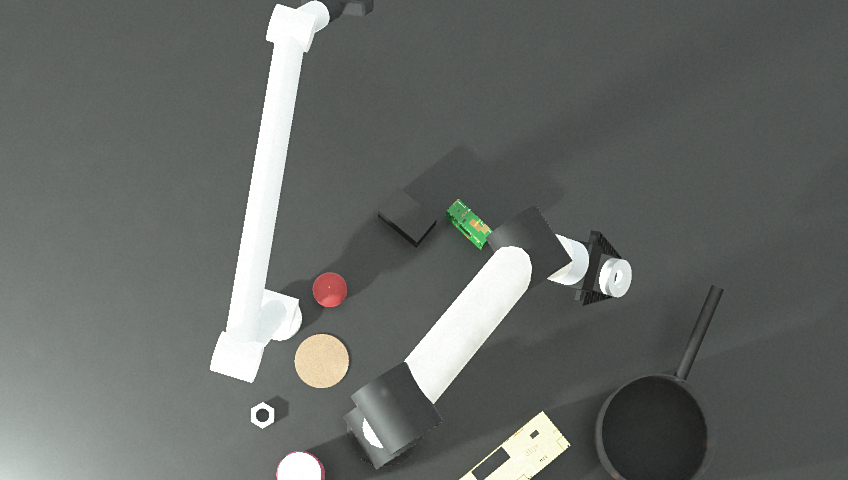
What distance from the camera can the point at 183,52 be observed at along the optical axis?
323.7cm

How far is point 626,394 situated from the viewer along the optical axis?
3165 mm

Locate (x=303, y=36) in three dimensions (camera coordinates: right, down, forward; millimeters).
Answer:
(-182, -307, 2727)

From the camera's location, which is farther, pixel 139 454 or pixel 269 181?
pixel 139 454

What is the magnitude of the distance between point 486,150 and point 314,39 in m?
0.368

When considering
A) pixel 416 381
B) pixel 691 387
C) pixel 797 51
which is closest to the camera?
pixel 416 381

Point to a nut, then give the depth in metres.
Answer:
(256, 410), 3.127 metres

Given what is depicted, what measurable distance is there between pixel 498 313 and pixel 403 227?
419 mm

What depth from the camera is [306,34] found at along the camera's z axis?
8.941 ft

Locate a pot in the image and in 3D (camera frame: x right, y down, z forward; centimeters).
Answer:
[660, 420], at (41.3, 31.5, 316.0)

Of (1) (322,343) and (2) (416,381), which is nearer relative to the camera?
(2) (416,381)

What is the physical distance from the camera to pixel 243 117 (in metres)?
3.222

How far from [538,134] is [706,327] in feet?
1.531

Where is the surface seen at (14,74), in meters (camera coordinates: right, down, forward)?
(-0.729, -0.295, 3.223)

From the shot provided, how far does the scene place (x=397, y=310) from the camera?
10.431 feet

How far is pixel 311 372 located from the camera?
10.354 ft

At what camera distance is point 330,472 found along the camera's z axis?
3136mm

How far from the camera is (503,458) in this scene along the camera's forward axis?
3.082m

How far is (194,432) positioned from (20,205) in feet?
1.661
